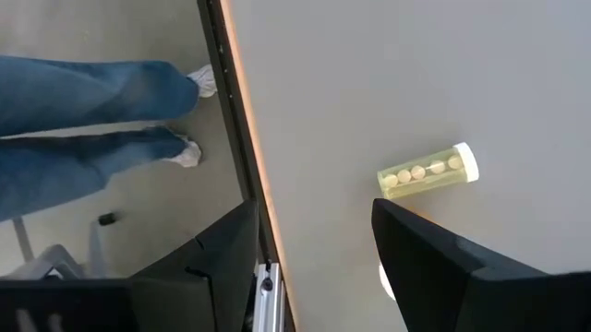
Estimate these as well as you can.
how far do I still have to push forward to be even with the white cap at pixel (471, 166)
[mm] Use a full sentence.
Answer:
The gripper's remaining advance to be level with the white cap at pixel (471, 166) is 86 millimeters.
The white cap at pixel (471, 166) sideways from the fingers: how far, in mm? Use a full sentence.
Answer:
Measured sideways from the fingers, the position of the white cap at pixel (471, 166) is 106 millimeters right.
